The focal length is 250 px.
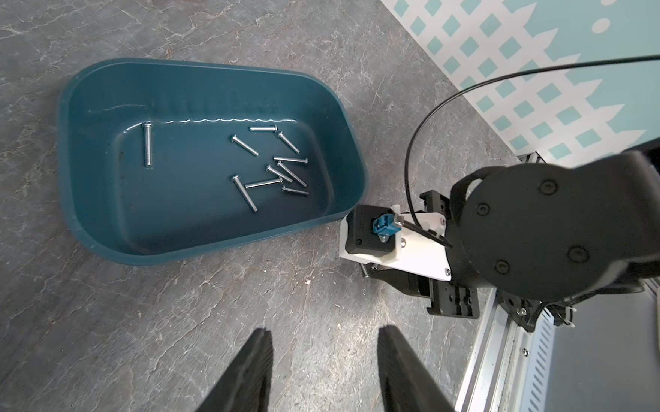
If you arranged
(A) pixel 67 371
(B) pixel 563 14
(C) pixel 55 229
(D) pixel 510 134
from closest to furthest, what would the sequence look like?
1. (A) pixel 67 371
2. (C) pixel 55 229
3. (B) pixel 563 14
4. (D) pixel 510 134

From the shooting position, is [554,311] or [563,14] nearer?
[554,311]

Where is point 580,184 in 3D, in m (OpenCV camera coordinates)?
(0.117, -0.009, 0.122)

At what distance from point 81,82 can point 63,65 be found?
0.105 meters

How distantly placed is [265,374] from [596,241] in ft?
0.488

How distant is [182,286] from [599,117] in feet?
2.460

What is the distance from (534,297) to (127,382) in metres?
0.270

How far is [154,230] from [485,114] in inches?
27.98

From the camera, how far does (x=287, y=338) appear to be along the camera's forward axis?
240 mm

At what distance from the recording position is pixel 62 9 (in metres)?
0.249

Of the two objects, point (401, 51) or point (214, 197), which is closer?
point (214, 197)

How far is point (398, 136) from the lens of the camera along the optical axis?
1.364ft

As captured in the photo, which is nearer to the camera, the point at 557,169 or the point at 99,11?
the point at 557,169

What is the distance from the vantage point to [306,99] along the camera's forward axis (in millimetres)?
300

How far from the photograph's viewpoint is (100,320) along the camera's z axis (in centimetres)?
18.7

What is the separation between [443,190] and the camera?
1.367 feet

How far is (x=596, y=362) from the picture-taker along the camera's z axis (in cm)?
42.8

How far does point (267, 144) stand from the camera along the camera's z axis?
29.8 centimetres

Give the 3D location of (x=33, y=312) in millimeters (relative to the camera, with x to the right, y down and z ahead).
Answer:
(-212, 71, 173)

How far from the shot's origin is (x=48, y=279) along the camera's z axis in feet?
0.595

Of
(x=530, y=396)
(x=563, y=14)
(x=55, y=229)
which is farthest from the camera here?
(x=563, y=14)

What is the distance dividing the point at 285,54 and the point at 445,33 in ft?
1.387

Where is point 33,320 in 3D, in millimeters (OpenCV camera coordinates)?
(-211, 76, 172)
